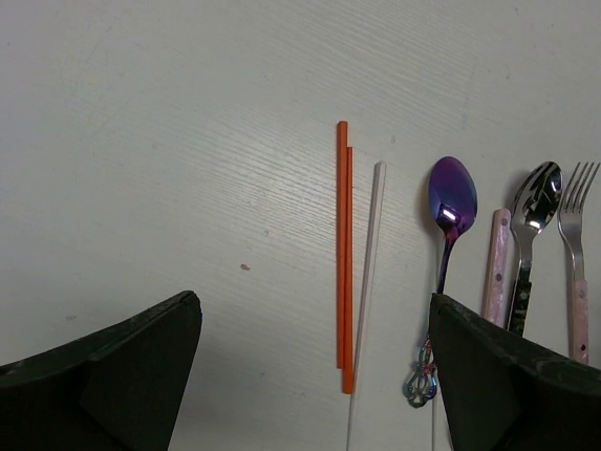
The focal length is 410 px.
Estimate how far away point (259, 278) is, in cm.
30.3
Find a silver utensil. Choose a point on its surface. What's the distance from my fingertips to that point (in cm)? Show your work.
Where the fingertips would meet: pixel (312, 302), depth ≈ 14.9 cm
Silver utensil: pixel (570, 215), depth ≈ 35.6 cm
Ahead = object depth - fingertip depth = 35.6 - 14.9 = 20.7 cm
Right of the fingertips ≈ 21.7 cm
Down from the fingertips ≈ -5.2 cm
Distance = √(ahead² + right² + down²) = √(20.7² + 21.7² + (-5.2)²) = 30.4 cm
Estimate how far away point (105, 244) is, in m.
0.281
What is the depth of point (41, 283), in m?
0.273
